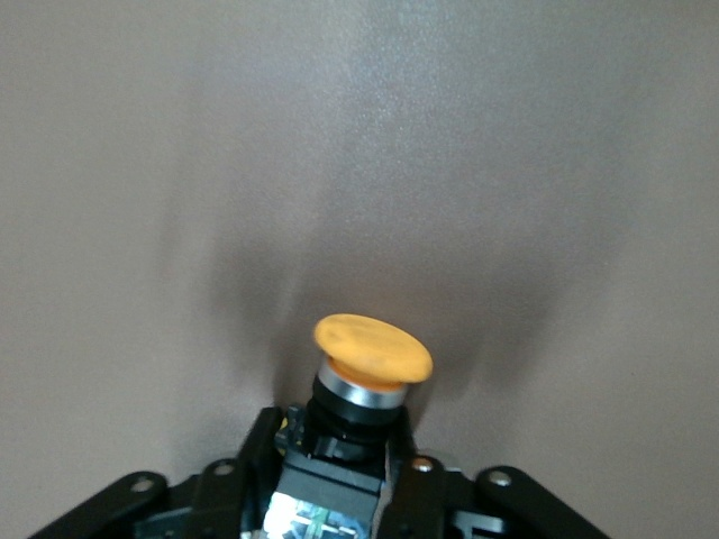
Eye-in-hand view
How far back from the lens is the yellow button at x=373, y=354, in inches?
5.0
